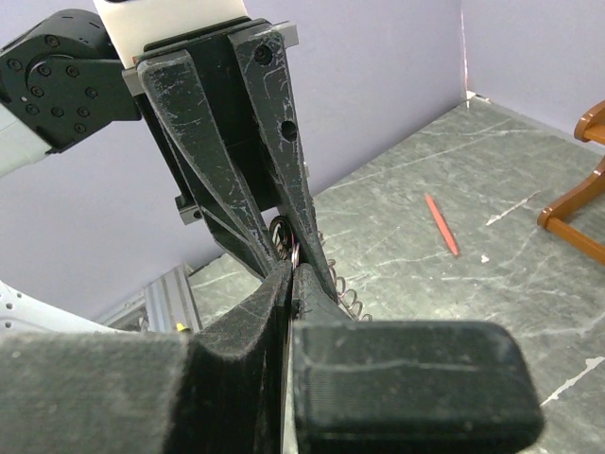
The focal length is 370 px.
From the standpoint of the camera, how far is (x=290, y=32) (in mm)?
160

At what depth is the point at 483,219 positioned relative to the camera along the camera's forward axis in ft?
1.941

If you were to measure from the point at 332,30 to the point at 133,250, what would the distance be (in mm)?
537

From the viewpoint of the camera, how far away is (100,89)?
209mm

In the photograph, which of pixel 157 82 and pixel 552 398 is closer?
pixel 157 82

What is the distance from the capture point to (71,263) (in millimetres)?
664

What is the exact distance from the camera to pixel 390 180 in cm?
72.2

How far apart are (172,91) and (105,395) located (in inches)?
5.48

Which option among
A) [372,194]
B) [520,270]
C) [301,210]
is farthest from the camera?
[372,194]

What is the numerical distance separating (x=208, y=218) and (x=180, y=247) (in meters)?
0.583

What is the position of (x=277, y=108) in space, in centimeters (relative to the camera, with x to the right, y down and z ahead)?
(-1.4, -5.0, 16.1)

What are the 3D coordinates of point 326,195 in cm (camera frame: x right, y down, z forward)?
(3.5, -5.9, 75.6)

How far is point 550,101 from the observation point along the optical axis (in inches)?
25.68

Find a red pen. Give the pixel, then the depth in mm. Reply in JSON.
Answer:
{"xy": [441, 226], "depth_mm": 604}

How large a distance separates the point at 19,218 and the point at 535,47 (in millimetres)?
889

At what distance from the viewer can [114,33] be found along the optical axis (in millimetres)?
152

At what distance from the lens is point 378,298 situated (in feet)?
1.852

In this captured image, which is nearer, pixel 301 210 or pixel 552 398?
pixel 301 210
